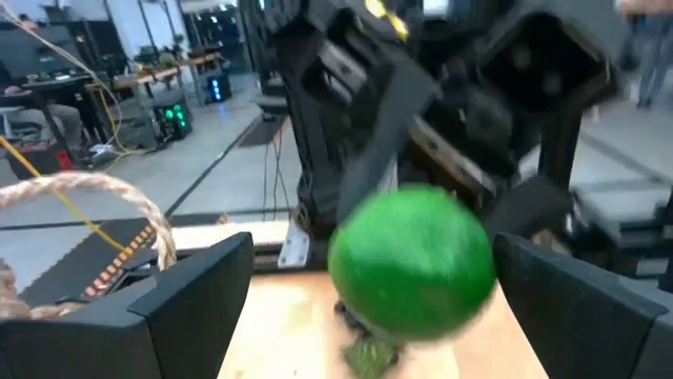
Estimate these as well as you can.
Measure the width of the green lime from the image.
Answer:
In reality, the green lime is 4.6cm wide.
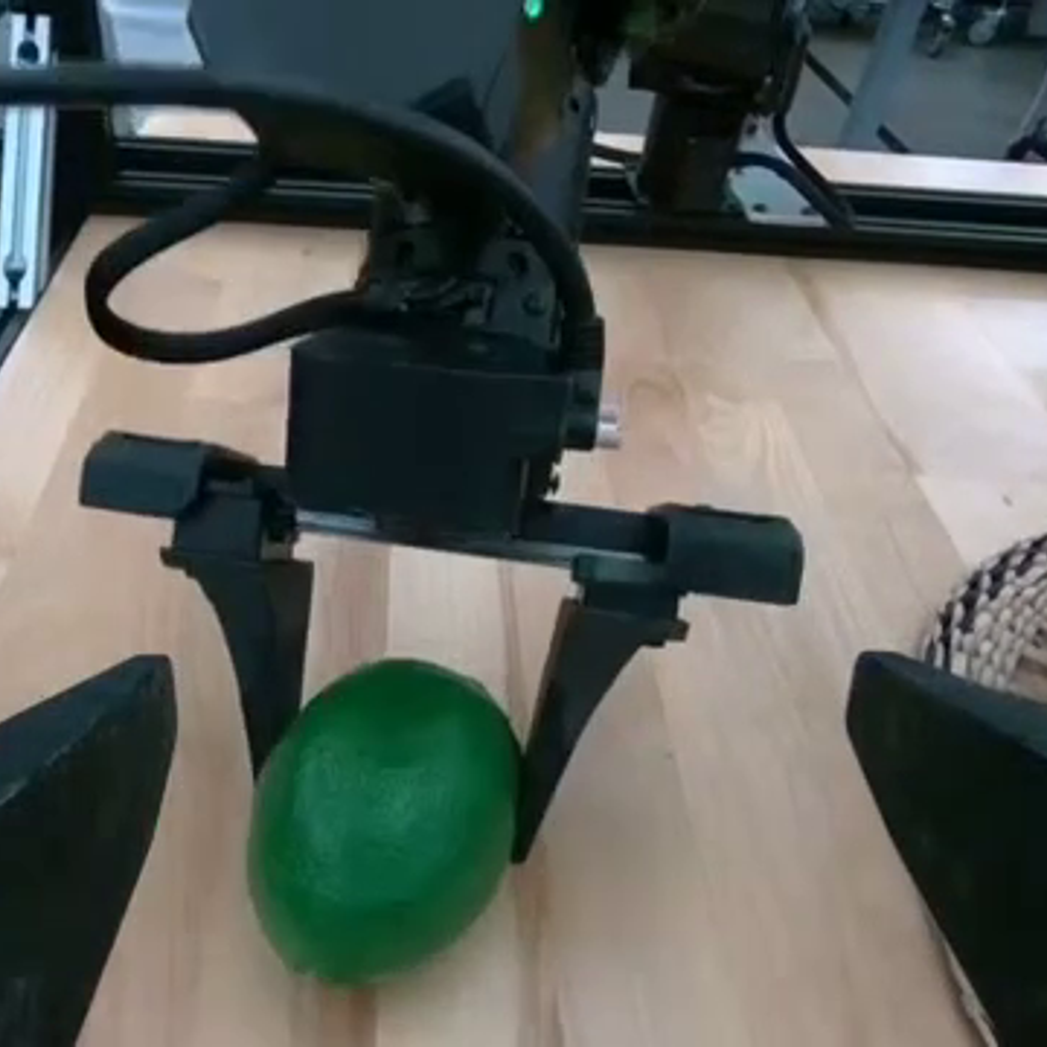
Measure the width of the lime from the image.
Answer:
In reality, the lime is 6.4cm wide.
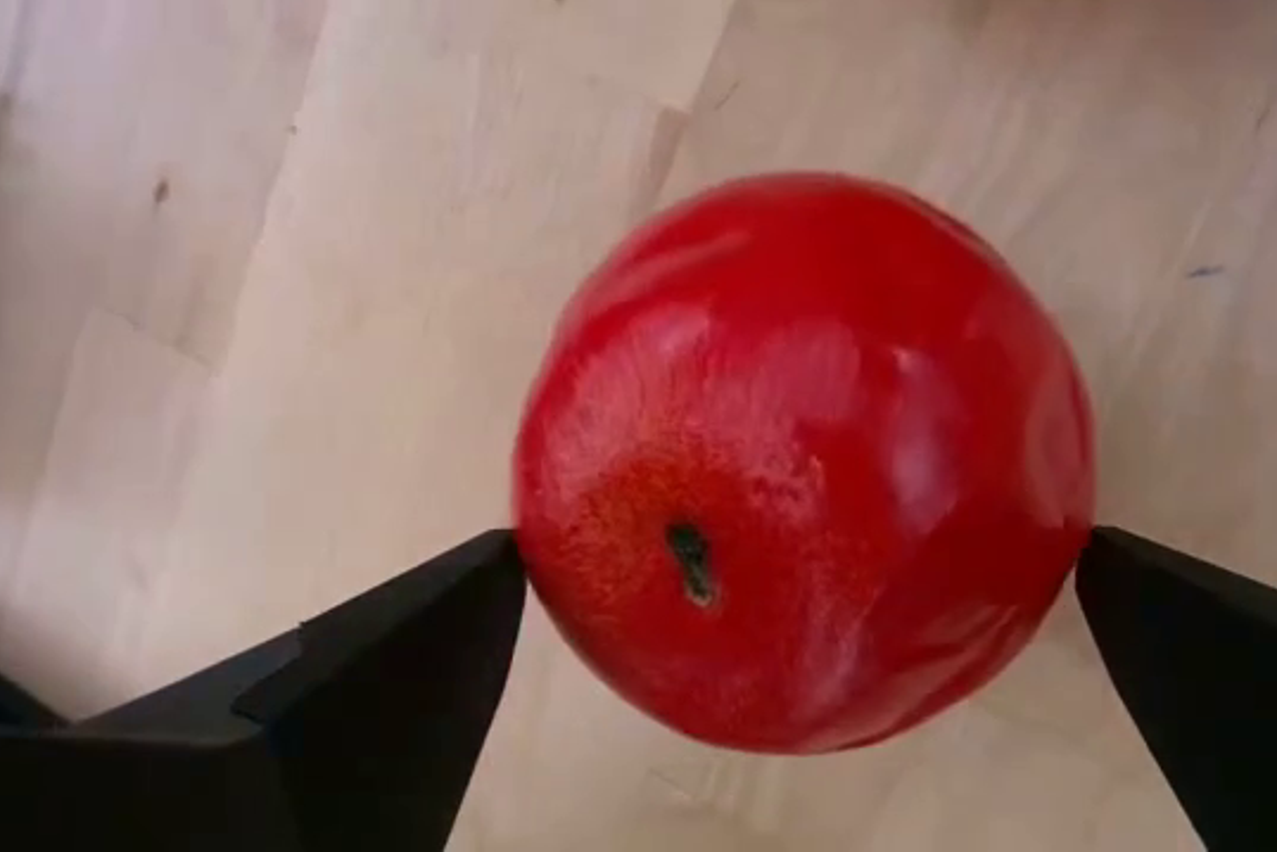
Measure the width of the red apple from the image.
Answer:
In reality, the red apple is 7.5cm wide.
